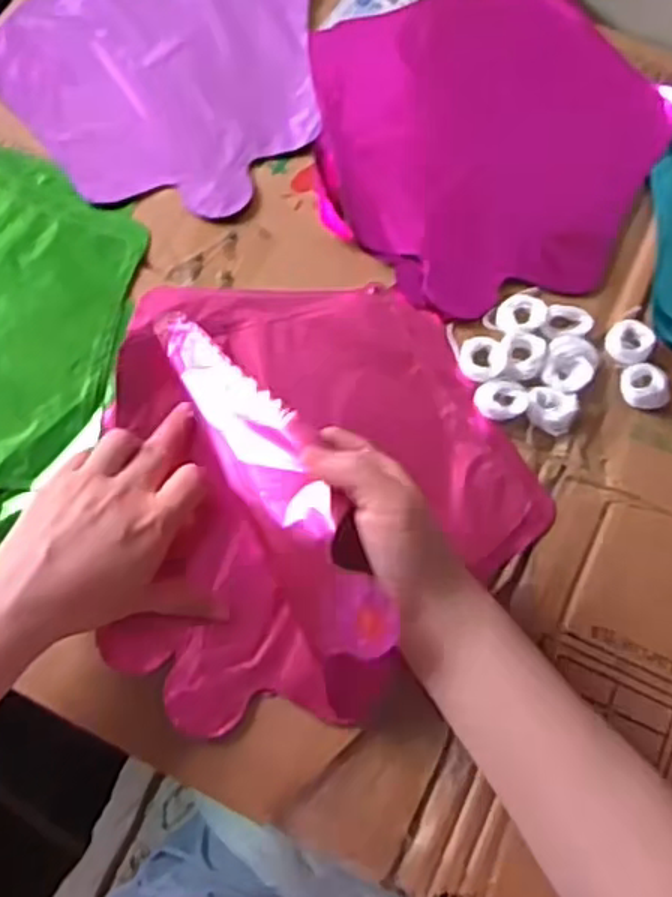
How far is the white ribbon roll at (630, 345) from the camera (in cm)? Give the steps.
Edges: (603, 342), (656, 342)
Real size ≈ 3.1 cm
Apparent size = 656 - 603 = 53 px
Focal length ≈ 850 px
Depth = focal length · real size / apparent size = 850 · 3.1 / 53 = 49.7 cm
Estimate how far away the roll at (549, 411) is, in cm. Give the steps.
Edges: (526, 411), (579, 411)
Real size ≈ 3.1 cm
Apparent size = 579 - 526 = 53 px
Depth = focal length · real size / apparent size = 850 · 3.1 / 53 = 49.7 cm
